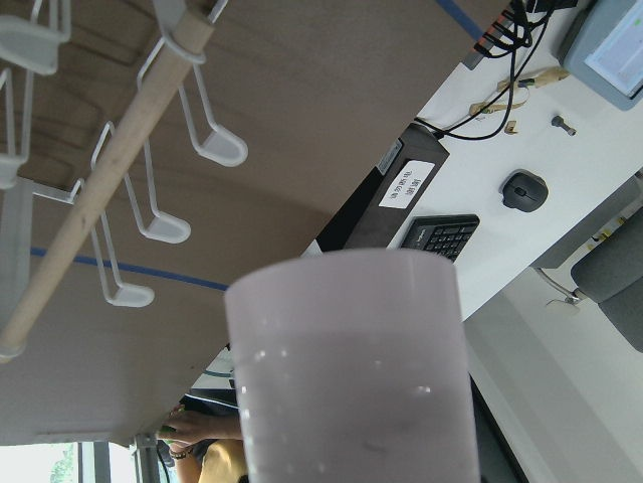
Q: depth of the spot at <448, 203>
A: About 79.9 cm
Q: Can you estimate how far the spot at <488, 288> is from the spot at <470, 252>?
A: About 18.7 cm
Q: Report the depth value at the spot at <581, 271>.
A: About 185.7 cm
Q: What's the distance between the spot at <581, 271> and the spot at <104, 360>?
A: About 181.8 cm
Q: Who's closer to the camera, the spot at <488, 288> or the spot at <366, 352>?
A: The spot at <366, 352>
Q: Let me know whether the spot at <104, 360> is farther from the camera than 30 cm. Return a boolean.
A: True
